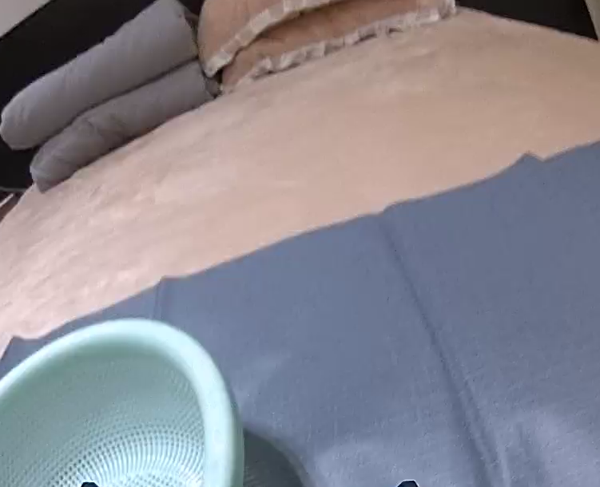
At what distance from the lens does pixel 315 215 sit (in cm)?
43.9

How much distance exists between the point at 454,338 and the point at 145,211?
0.519 meters

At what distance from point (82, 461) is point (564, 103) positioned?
56.2 cm

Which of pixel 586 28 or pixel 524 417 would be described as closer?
pixel 524 417

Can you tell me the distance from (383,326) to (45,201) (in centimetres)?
115.7

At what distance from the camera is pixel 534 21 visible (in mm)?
1300

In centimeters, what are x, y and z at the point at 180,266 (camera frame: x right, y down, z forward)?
(-11.2, 2.0, 46.0)

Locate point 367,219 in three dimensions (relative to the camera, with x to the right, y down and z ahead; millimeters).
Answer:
(54, -21, 397)

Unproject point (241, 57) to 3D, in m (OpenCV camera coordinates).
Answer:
(-0.144, -0.520, 1.293)

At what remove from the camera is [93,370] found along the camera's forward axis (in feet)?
0.788

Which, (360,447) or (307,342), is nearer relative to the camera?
(360,447)

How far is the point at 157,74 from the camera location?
1271 millimetres

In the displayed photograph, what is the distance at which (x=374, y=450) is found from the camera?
8.47 inches

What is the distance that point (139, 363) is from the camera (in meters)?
0.229

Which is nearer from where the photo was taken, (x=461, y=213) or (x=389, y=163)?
(x=461, y=213)

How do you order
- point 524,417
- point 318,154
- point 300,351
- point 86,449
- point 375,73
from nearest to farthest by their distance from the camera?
point 524,417, point 86,449, point 300,351, point 318,154, point 375,73

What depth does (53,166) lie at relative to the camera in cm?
130.5

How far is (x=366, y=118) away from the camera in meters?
0.630

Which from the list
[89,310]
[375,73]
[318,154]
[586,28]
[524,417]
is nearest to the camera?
[524,417]

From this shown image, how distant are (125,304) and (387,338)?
0.264 meters

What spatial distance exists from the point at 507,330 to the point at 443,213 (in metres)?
0.137

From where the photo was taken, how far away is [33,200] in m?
1.312

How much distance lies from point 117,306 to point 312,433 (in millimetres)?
272
